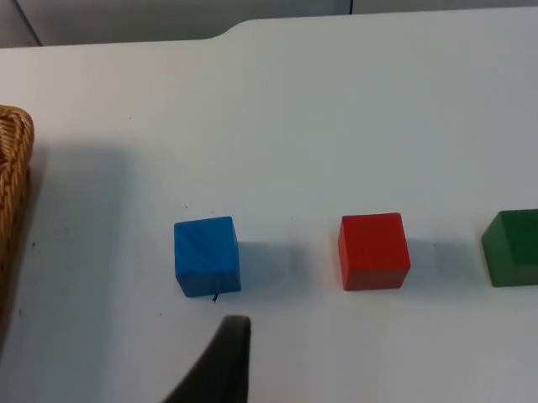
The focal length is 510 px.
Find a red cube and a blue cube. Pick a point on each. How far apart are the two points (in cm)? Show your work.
Red cube: at (374, 249), depth ≈ 39.7 cm
Blue cube: at (207, 257), depth ≈ 40.1 cm
Difference in the image plane ≈ 13.0 cm
Depth difference = 40.1 - 39.7 = 0.4 cm
Straight-line distance = √(difference in the image plane² + depth difference²) = √(13.0² + 0.4²) = 13.0 cm
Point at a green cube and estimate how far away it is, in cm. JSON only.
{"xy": [513, 248], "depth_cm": 39.4}
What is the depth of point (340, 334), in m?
0.416
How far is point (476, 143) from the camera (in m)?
0.502
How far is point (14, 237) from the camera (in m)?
0.454
